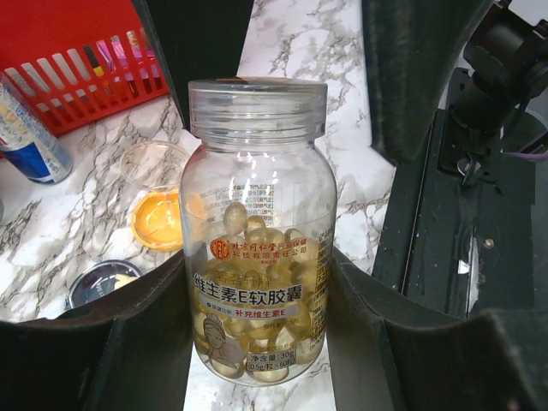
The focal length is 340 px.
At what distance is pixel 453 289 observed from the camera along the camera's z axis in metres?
0.338

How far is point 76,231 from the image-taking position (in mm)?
363

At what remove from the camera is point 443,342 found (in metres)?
0.044

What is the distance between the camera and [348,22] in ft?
1.838

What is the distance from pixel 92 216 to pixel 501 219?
46.2cm

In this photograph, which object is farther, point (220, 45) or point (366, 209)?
point (366, 209)

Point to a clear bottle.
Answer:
(257,231)

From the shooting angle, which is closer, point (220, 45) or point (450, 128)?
point (220, 45)

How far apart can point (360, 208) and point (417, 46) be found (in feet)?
1.084

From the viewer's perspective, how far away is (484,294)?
1.095ft

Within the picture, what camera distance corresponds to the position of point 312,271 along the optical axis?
101 millimetres

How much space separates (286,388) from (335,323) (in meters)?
0.219

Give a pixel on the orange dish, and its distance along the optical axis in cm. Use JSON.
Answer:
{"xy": [158, 218], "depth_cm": 36.4}

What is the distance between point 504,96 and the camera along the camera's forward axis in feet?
1.215

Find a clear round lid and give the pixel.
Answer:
[154, 163]

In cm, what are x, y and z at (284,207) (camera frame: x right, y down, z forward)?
(0.2, -0.1, 9.1)

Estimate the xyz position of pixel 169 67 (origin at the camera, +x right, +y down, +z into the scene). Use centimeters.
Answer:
(-3.4, -4.5, 10.4)

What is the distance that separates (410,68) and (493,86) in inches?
15.29

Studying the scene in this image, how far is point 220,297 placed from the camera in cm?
9.7

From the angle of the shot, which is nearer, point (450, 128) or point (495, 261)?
point (495, 261)
